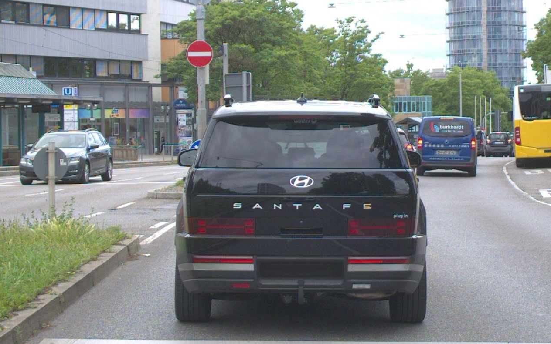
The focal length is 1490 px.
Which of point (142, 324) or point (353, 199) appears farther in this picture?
point (142, 324)

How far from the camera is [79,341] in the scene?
10.5 metres

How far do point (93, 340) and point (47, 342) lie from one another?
1.23 feet

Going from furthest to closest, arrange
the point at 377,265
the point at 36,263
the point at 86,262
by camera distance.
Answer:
the point at 86,262 → the point at 36,263 → the point at 377,265

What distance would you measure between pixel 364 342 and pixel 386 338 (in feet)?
0.55

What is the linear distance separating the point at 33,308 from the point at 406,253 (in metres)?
2.89

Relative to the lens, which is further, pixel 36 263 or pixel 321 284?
pixel 36 263

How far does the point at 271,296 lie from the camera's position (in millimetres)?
9955

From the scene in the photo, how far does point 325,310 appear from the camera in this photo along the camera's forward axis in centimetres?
1068

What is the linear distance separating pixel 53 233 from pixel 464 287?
13.9 feet

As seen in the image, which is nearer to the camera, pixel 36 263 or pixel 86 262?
pixel 36 263

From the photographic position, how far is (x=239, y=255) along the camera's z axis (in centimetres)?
997

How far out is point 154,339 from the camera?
420 inches

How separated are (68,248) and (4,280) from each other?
11.2 ft

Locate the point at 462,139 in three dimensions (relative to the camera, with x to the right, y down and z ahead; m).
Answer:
(5.69, -0.97, 45.47)

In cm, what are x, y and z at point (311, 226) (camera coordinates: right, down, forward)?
(24, 36, 1001)

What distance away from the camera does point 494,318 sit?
12.0 m

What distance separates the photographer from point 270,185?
9.96 meters

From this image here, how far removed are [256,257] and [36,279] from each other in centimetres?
294

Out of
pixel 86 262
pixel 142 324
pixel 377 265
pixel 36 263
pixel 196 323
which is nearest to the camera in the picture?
pixel 377 265

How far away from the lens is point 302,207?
994 cm

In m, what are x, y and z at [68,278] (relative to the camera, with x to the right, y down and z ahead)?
(-1.79, 0.91, 12.95)

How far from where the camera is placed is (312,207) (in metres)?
10.0
